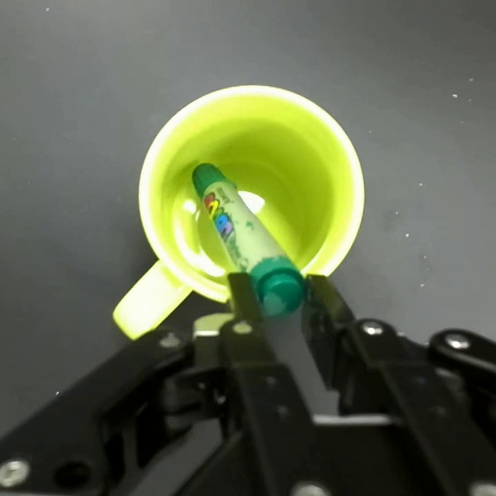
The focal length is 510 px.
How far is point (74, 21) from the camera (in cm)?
30.1
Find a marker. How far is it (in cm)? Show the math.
Position in the image: (244, 230)
Opposite edges: (226, 250), (265, 227)
Size in the image = sqrt((265 - 226)**2 + (250 - 227)**2) = 45 px
Real size ~ 1.8 cm
Distance = focal length * real size / size in the image = 510 * 1.8 / 45 = 20.4 cm
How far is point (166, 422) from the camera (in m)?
0.121
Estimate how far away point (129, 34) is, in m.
0.299
